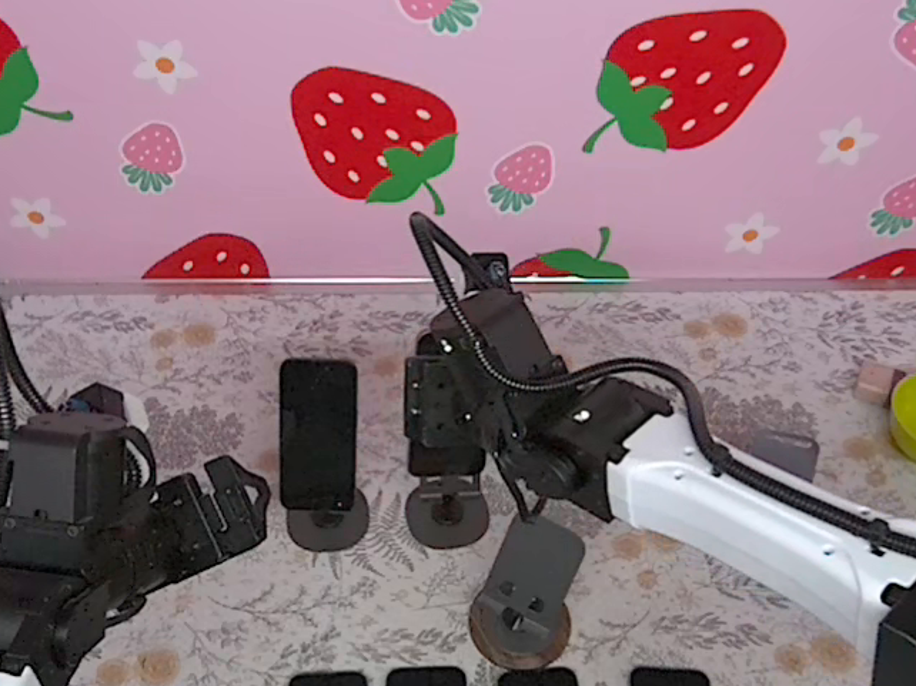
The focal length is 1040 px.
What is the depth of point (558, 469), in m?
0.64
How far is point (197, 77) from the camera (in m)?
1.06
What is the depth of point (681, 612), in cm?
97.2
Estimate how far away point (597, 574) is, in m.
0.99
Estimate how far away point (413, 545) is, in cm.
101.5
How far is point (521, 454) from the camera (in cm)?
66.8
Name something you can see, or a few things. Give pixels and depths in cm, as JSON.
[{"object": "black phone", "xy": [320, 400], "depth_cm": 95.5}, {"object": "small pink white block", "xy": [873, 380], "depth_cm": 112.2}]
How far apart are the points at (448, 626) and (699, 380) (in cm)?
41.2
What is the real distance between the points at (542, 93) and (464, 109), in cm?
8.3
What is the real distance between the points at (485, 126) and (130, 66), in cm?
37.0
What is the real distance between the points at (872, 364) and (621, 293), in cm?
28.9
